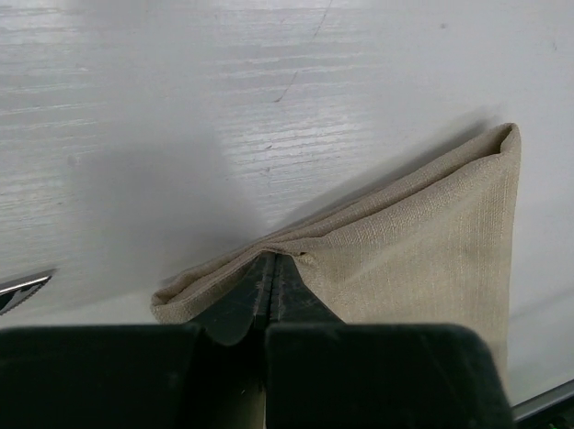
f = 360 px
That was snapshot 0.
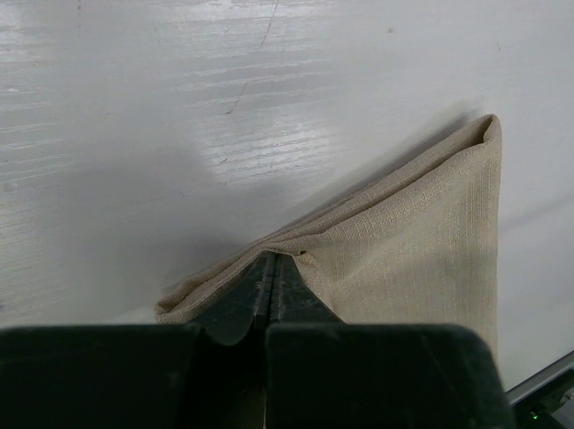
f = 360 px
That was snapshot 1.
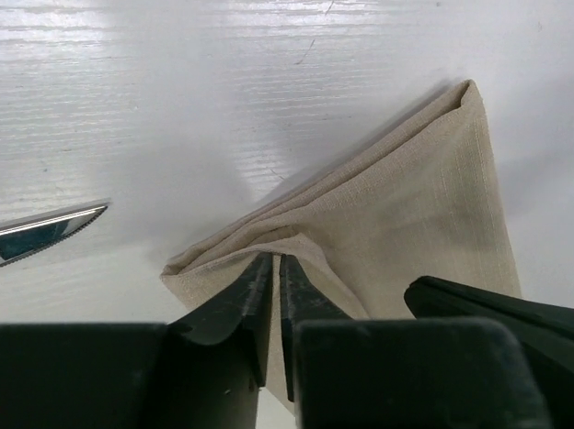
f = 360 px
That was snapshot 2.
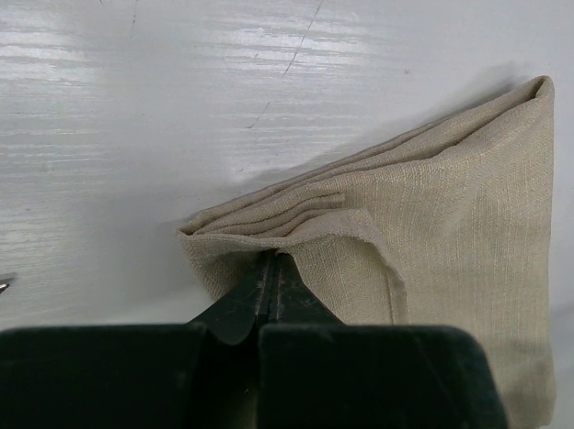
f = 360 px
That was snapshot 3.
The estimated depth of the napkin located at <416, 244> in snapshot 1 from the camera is 18.6 cm.
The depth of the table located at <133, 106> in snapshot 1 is 10.7 cm.
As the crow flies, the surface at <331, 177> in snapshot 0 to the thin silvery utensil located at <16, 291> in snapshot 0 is 12.2 cm.
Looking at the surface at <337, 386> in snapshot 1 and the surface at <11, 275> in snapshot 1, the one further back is the surface at <11, 275> in snapshot 1.
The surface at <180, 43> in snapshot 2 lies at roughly 13.4 cm from the camera.
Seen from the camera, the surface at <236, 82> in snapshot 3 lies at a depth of 12.5 cm.
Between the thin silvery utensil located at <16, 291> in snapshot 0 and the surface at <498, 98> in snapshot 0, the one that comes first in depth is the thin silvery utensil located at <16, 291> in snapshot 0.
